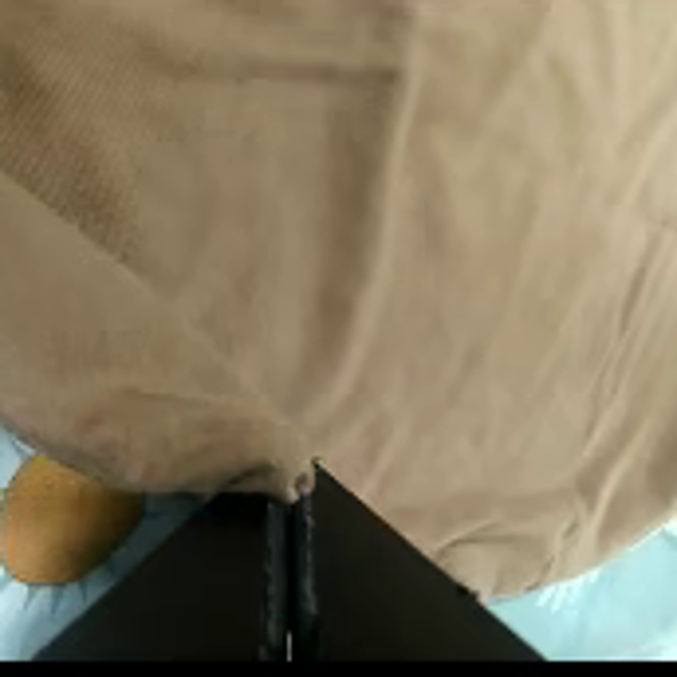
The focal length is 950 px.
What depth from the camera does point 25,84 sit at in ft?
0.528

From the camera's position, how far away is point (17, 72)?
15.9cm

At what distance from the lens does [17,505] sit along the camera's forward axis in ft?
0.608

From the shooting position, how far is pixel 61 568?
0.200 metres

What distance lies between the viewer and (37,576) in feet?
0.642

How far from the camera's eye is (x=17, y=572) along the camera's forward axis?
0.191 m

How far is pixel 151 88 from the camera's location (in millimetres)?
181
